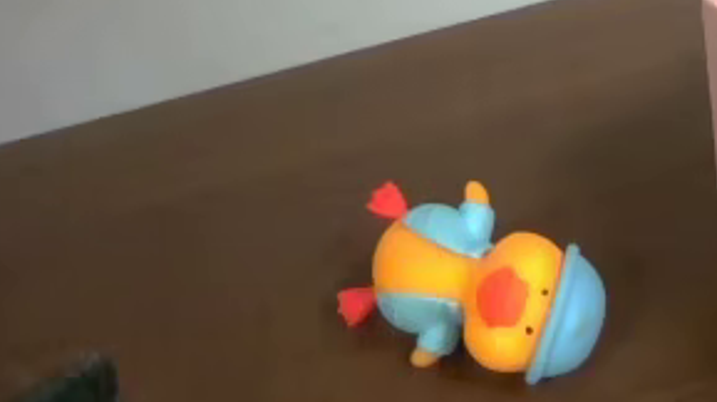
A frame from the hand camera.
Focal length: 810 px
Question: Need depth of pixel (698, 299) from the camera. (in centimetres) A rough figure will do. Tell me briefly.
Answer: Close to 32 cm.

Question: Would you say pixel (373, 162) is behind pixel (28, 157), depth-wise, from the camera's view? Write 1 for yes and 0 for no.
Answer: 0

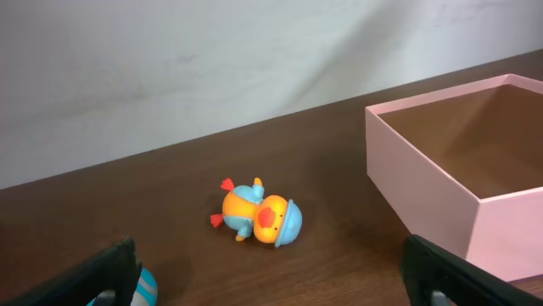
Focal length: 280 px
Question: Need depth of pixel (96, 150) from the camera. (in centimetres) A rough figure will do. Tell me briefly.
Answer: Close to 59 cm.

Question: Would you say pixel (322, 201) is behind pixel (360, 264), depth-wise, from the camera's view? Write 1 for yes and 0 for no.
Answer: 1

